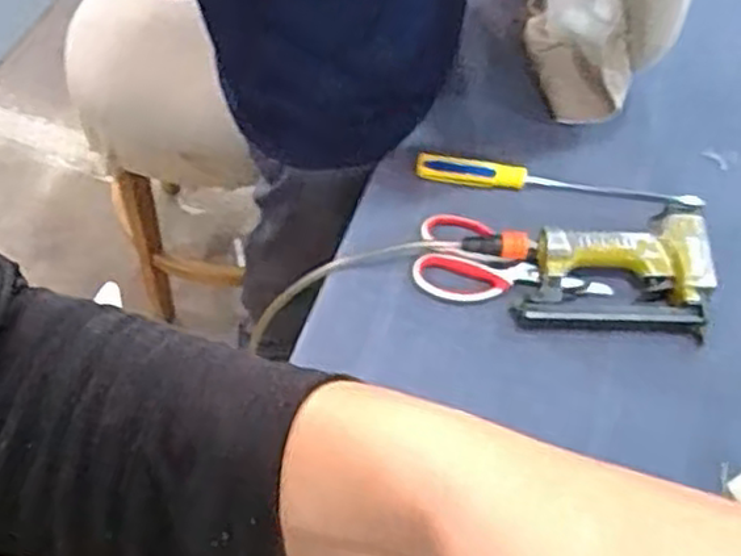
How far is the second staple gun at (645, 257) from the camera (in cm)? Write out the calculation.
Edges: (535, 263), (716, 277)
True size across the line of sight: about 17.7 cm
Size in the image = sqrt((716 - 535)^2 + (277 - 263)^2) = 182 px
Focal length: about 860 px
Depth = focal length * true size / size in the image = 860 * 17.7 / 182 = 83.6 cm
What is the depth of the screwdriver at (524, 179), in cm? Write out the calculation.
Edges: (414, 165), (705, 203)
True size across the line of sight: about 30.8 cm
Size in the image = sqrt((705 - 414)^2 + (203 - 165)^2) = 293 px
Depth = focal length * true size / size in the image = 860 * 30.8 / 293 = 90.4 cm
